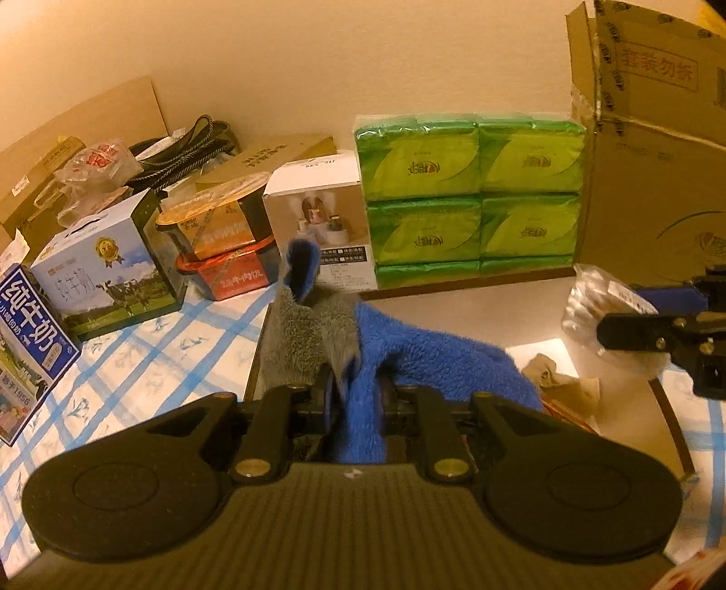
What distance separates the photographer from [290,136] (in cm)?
106.4

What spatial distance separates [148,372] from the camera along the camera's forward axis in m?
0.45

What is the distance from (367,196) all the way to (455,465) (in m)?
0.34

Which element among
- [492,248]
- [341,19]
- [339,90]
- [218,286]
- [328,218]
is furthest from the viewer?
[339,90]

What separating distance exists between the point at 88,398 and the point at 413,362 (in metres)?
0.57

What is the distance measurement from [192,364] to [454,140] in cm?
45.3

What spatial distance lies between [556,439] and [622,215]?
1.217 ft

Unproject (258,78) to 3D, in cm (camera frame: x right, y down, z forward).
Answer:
(-32.3, -71.5, 97.1)

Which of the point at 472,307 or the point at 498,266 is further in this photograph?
the point at 498,266

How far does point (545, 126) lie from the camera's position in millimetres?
293

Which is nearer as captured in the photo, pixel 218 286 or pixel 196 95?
pixel 218 286

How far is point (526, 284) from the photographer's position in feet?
1.03

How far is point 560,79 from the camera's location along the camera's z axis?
24.36 inches

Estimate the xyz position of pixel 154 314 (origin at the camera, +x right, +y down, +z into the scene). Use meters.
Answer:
(-0.366, 0.049, 0.549)

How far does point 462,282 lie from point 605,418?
0.21 metres

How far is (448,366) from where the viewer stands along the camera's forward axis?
0.458 ft

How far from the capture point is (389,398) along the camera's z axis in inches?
4.27

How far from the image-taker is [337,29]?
76.8cm

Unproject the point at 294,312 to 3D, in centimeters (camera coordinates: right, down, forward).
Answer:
(-2.7, 1.1, 15.5)

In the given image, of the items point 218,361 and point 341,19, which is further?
point 341,19

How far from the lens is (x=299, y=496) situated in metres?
0.05

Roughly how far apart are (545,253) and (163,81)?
1592mm

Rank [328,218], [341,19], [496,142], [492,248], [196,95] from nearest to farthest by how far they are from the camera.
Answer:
[496,142], [492,248], [328,218], [341,19], [196,95]
